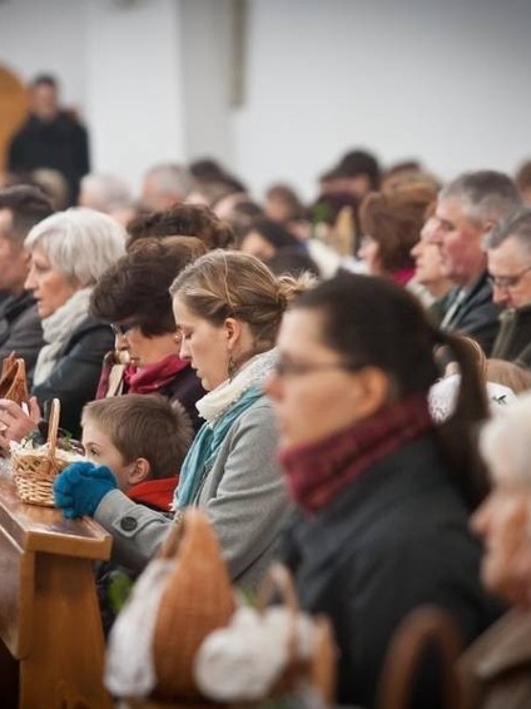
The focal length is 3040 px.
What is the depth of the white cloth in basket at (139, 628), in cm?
473.2
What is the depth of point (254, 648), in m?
4.257
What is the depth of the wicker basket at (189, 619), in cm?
470.2
